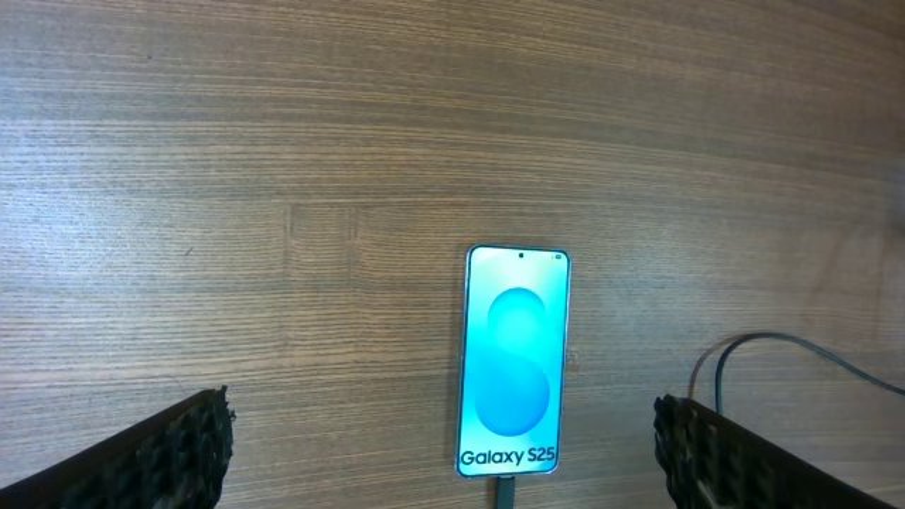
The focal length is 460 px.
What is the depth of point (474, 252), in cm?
28.7
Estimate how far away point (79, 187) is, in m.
0.237
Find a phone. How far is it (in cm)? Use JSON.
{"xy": [516, 276], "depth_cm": 29.3}
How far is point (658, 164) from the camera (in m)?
0.332
